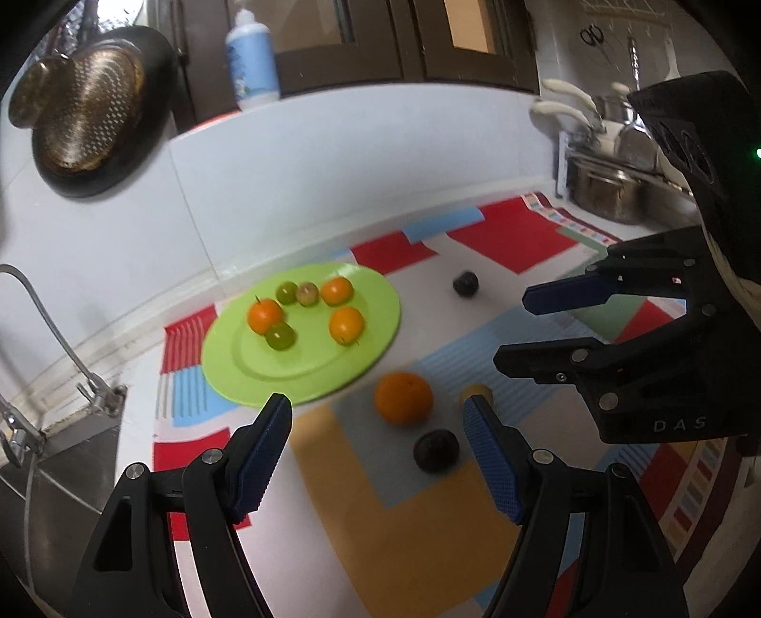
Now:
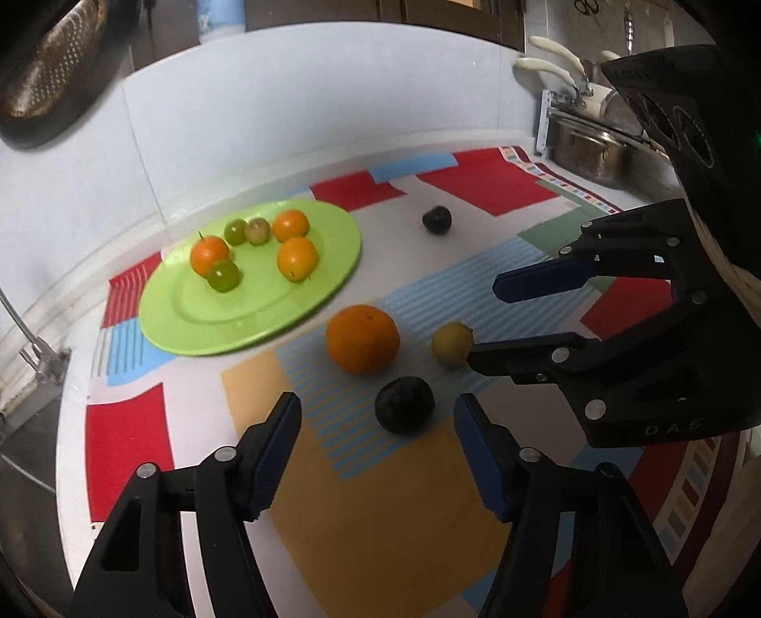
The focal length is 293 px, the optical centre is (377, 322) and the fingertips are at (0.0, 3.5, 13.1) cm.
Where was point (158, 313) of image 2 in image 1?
[220, 365]
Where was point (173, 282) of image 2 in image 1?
[232, 337]
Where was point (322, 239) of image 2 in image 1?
[367, 306]
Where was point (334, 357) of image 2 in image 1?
[380, 412]
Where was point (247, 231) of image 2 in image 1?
[298, 294]
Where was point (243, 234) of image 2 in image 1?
[294, 296]
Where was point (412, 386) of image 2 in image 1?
[442, 437]
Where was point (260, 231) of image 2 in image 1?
[310, 295]
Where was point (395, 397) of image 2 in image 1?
[428, 444]
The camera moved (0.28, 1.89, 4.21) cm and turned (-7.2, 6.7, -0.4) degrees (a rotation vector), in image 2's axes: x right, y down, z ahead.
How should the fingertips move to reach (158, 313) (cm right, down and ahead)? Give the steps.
In image 1: (220, 365)
Lens distortion: too large to triangulate
Depth ≈ 20.3 cm
Right of the camera ≈ -19.1 cm
Down from the camera ≈ -0.8 cm
From the fingertips = (right, down, depth) - fingertips = (-19.1, -0.8, 20.3) - (0.0, 3.5, 13.1) = (-19.1, -4.3, 7.2) cm
Would closing now pinch that exact spot? no
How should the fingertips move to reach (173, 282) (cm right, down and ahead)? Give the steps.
In image 1: (232, 337)
Lens distortion: too large to triangulate
Depth ≈ 23.8 cm
Right of the camera ≈ -20.2 cm
Down from the camera ≈ -4.0 cm
From the fingertips = (right, down, depth) - fingertips = (-20.2, -4.0, 23.8) - (0.0, 3.5, 13.1) = (-20.2, -7.5, 10.7) cm
Would closing now pinch that exact spot? no
